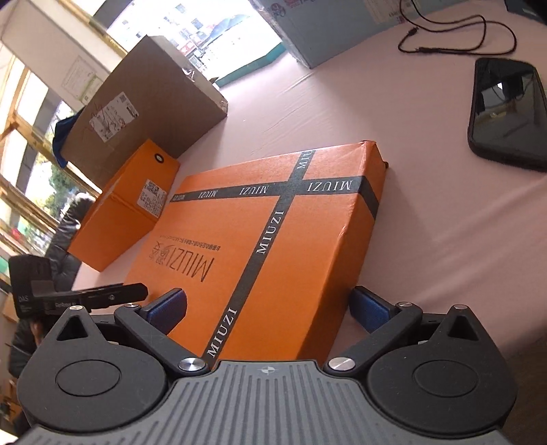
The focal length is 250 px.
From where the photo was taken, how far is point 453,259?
131 mm

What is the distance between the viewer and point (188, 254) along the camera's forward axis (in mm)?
217

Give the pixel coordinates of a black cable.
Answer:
(462, 41)

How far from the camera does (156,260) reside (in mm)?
257

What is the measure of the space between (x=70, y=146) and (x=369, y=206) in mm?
768

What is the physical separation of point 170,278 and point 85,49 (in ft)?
6.923

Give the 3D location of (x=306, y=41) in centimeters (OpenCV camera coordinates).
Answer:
(8.2, -37.9, 40.9)

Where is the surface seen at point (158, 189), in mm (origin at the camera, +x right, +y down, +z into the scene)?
(-221, -82, 487)

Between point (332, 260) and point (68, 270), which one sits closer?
point (332, 260)

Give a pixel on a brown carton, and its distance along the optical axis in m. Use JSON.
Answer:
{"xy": [144, 103], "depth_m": 0.517}

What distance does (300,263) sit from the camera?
5.51 inches

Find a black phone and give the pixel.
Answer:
[506,113]

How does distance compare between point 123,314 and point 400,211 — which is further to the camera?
point 400,211

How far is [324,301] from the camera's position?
12.4cm

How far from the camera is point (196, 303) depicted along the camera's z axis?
0.175 metres

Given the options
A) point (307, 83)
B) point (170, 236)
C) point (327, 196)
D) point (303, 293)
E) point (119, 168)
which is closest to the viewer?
point (303, 293)

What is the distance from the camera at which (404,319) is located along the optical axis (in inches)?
3.01

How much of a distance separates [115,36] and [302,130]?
8.052 feet

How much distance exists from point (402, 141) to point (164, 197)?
0.442 m

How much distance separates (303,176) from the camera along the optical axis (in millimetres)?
179

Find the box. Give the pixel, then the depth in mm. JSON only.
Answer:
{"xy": [274, 240], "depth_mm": 162}
